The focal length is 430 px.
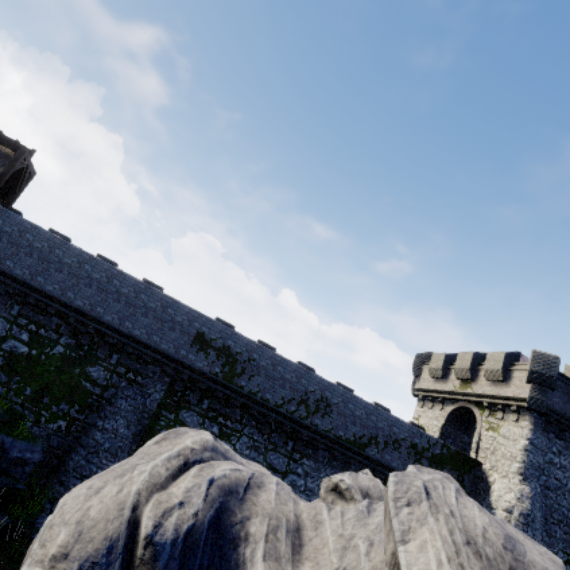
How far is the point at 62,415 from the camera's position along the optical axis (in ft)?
63.3

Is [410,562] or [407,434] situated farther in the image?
[407,434]

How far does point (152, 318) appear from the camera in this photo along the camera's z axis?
21.0 meters

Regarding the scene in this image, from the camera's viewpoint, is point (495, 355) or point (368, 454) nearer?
point (368, 454)

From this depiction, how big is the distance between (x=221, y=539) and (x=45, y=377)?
19.6 meters

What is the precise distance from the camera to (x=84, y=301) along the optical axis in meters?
19.9

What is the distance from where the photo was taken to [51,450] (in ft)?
62.1

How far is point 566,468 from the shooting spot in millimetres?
25757

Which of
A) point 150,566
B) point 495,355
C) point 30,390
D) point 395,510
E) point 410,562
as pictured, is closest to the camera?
point 410,562

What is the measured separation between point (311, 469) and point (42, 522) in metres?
12.8

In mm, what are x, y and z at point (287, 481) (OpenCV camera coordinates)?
(8, 9878, 22807)

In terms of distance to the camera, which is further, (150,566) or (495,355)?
(495,355)

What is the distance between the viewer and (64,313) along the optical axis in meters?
19.7

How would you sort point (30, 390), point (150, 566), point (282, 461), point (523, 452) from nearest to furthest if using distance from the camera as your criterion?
point (150, 566) → point (30, 390) → point (282, 461) → point (523, 452)

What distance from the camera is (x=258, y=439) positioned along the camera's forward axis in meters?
22.5

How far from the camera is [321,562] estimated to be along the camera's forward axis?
3114 millimetres

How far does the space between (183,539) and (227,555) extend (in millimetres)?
323

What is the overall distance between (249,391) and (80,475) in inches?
327

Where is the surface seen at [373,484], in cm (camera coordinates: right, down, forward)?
(85, 194, 449)

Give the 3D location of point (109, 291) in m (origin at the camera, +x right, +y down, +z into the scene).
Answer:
(-8.53, 0.31, 20.35)

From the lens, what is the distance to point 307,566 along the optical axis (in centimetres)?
308

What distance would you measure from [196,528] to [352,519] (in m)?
1.29

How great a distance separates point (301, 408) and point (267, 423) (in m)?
1.91
